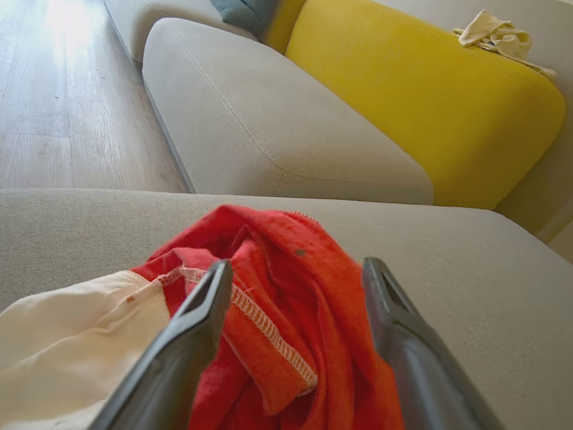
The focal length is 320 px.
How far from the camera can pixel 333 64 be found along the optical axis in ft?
3.976

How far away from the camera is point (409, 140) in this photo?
0.946m

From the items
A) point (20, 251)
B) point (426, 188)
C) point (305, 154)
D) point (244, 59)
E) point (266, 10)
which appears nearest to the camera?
point (20, 251)

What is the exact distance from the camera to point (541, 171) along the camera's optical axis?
0.932 m

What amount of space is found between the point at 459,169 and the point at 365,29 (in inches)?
23.46

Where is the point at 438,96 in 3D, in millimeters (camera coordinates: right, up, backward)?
(417, 323, -877)

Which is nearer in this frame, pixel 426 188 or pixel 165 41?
pixel 426 188

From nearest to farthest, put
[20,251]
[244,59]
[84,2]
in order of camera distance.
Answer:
1. [20,251]
2. [244,59]
3. [84,2]

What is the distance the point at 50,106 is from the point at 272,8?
0.975m

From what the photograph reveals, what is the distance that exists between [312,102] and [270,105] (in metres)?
0.163

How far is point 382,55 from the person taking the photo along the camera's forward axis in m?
1.030

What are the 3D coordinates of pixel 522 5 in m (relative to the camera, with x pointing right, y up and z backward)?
(0.720, 0.641, -0.956)

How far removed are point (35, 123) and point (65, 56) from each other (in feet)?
2.079

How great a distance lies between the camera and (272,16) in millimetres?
1449

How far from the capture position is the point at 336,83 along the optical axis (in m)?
1.197

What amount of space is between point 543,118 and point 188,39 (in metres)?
1.039

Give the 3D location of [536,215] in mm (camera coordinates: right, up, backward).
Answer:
(747, -1, -946)

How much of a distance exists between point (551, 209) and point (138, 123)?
1.376 meters

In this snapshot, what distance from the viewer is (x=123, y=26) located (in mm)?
1515

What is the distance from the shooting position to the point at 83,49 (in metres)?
1.541

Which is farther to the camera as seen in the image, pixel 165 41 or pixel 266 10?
pixel 266 10

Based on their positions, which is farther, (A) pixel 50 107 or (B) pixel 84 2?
(B) pixel 84 2

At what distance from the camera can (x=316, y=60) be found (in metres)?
1.296
